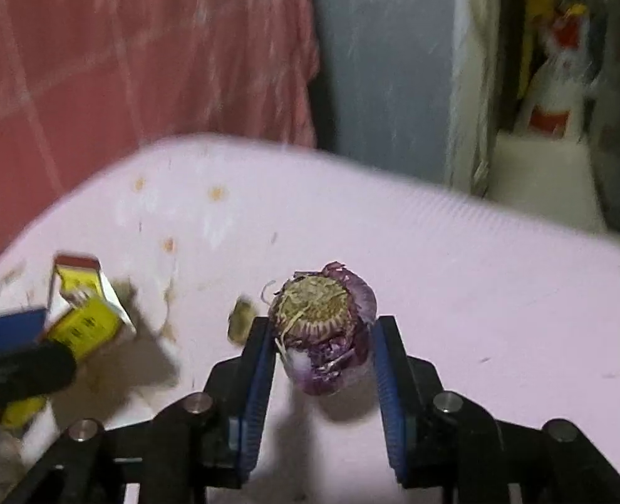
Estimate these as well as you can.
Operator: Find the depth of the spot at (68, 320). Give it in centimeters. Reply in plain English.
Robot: The spot at (68, 320) sits about 11.5 cm away.
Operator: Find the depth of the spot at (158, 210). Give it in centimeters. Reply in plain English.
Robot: The spot at (158, 210) sits about 24.3 cm away.
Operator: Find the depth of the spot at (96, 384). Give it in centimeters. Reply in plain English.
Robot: The spot at (96, 384) sits about 15.1 cm away.
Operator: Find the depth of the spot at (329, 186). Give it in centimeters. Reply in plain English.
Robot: The spot at (329, 186) sits about 24.6 cm away.
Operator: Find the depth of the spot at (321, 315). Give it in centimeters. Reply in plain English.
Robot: The spot at (321, 315) sits about 10.9 cm away.
